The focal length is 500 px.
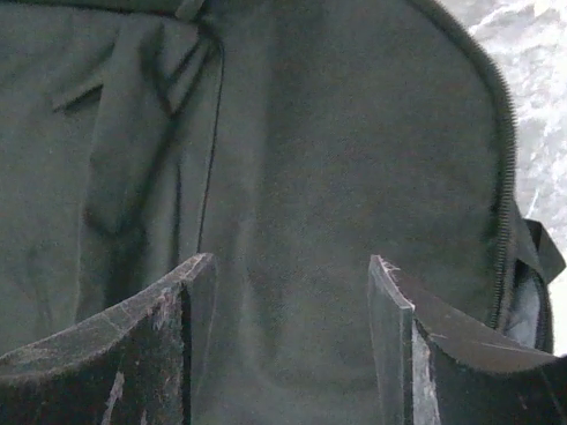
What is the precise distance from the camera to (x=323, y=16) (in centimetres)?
30.6

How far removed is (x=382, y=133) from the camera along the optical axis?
297mm

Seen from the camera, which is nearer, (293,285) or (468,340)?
(468,340)

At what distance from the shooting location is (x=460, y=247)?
0.925 ft

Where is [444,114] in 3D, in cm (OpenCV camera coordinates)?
(9.7, -5.9, 29.5)

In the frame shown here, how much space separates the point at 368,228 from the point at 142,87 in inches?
6.20

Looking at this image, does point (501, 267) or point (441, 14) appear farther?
point (441, 14)

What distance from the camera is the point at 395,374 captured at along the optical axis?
0.320ft

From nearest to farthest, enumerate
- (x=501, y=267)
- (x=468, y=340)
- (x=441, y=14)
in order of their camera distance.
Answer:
(x=468, y=340)
(x=501, y=267)
(x=441, y=14)

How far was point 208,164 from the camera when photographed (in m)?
0.303

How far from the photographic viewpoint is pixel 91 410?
70mm

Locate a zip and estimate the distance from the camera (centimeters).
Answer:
[506,187], 27.6 centimeters

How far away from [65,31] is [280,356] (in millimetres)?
225

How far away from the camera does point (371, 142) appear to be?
0.976 feet

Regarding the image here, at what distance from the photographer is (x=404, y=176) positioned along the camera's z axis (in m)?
0.293

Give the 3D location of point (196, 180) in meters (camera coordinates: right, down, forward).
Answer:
(-0.051, -0.019, 0.304)

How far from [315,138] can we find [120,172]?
0.380 feet

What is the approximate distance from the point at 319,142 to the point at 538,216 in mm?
161
